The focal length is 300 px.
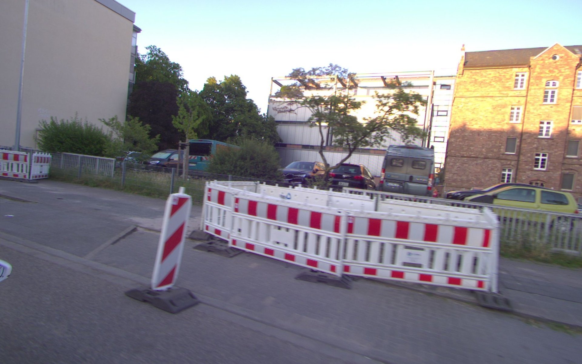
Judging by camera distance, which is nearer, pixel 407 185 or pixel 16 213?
pixel 16 213

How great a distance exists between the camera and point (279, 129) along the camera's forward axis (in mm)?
51356

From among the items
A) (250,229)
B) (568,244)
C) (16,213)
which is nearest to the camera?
(250,229)

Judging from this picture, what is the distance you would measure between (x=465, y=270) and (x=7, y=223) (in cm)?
924

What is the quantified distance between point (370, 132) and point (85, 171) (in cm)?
1270

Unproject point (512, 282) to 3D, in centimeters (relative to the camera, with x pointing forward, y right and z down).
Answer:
(525, 386, 156)

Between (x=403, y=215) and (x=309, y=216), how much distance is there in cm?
305

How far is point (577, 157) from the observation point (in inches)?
1384

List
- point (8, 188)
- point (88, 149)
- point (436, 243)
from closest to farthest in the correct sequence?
point (436, 243), point (8, 188), point (88, 149)

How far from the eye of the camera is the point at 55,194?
978 centimetres

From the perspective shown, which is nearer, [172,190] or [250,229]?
[250,229]

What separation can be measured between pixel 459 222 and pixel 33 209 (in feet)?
32.3

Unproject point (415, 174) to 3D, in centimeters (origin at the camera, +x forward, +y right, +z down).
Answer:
(1191, 490, -59)

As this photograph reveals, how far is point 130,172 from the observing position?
13195 millimetres

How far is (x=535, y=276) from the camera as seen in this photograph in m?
5.81

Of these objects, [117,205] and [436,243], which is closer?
[436,243]

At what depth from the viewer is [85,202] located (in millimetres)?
8935

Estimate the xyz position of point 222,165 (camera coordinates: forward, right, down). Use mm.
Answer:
(11631, -2709, -932)

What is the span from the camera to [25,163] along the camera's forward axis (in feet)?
37.5

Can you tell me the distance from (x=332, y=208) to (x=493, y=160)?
40.1 metres

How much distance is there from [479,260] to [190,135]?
40.0 ft

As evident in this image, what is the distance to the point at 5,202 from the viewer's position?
7876 millimetres

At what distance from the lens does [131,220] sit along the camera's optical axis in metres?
7.12
